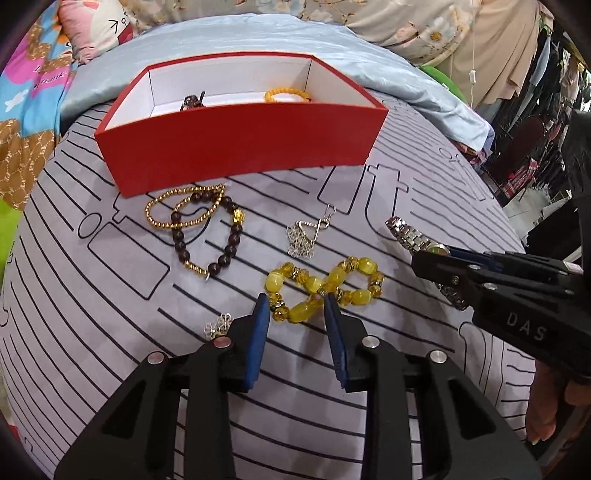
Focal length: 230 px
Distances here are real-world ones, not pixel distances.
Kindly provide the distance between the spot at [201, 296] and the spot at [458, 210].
26.7 cm

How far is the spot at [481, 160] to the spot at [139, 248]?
104.8 cm

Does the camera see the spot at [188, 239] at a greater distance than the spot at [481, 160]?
no

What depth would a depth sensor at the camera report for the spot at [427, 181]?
22.5 cm

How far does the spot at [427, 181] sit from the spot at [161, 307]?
28.0 cm

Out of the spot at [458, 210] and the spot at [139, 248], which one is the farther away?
the spot at [458, 210]

